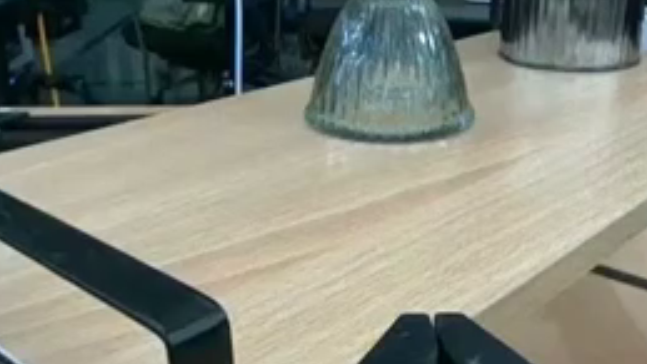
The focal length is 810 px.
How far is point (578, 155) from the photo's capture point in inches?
10.90

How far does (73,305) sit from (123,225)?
1.81 inches

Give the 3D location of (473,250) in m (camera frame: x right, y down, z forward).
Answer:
(0.039, 0.018, 0.205)

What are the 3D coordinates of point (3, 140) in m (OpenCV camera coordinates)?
(-0.295, -0.037, 0.759)

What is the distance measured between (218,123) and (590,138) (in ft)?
0.463

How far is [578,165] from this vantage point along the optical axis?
0.879 ft

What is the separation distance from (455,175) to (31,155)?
145 mm

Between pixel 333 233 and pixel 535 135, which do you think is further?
pixel 535 135

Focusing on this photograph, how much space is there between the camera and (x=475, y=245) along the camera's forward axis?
20.9cm

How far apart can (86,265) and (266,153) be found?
5.77 inches

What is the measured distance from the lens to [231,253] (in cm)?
20.7

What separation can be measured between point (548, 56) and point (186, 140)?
0.219m

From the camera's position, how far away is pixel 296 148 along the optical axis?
11.41 inches

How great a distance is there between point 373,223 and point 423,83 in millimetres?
89

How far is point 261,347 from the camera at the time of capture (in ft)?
0.526

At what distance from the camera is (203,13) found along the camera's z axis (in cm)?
196.6

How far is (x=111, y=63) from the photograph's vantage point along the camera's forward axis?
2252 millimetres

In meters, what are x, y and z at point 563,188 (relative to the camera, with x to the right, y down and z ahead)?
(0.074, 0.002, 0.247)

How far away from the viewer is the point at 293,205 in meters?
0.237
